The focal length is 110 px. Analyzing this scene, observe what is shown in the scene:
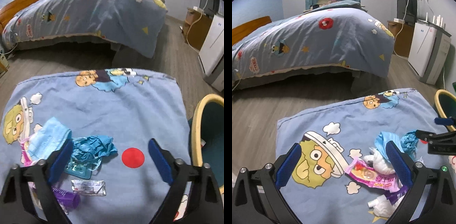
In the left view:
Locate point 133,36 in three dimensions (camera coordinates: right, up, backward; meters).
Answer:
(0.087, 0.305, -0.342)

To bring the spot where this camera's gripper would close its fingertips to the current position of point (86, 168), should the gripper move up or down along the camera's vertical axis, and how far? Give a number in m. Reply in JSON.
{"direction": "down", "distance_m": 0.057}

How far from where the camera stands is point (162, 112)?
19.2cm

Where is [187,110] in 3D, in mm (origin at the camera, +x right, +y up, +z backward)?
(396, 8, -457)

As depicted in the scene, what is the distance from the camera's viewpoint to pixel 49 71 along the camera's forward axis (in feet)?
1.970

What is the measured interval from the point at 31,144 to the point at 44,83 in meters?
0.188

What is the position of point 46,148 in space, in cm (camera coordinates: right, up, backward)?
(-9.8, -5.4, -13.1)

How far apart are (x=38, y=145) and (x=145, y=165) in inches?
6.89

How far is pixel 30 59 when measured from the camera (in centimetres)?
71.8

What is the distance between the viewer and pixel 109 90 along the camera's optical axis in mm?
221

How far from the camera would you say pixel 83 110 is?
0.208 m

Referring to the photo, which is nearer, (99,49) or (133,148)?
(133,148)

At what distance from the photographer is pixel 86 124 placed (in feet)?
0.644

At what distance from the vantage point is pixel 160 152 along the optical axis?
8.1cm

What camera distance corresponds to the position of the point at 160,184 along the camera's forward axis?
0.138 metres

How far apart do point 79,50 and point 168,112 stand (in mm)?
774

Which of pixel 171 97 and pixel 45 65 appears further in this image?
pixel 45 65

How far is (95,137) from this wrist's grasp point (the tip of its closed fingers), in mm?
39

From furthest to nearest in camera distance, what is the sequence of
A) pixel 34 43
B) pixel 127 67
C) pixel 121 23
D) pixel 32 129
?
pixel 34 43 → pixel 127 67 → pixel 121 23 → pixel 32 129

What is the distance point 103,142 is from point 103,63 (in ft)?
1.862

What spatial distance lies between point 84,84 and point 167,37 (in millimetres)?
1196

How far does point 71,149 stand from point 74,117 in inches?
4.27

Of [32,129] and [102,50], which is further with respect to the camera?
[102,50]

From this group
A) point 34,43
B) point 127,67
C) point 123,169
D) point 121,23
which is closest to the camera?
point 123,169

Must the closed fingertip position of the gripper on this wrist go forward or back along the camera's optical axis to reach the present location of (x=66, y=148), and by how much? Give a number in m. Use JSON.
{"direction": "back", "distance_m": 0.038}

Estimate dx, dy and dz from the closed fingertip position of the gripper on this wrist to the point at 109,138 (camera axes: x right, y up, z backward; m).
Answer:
(-0.003, -0.003, -0.029)

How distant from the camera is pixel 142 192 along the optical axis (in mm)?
135
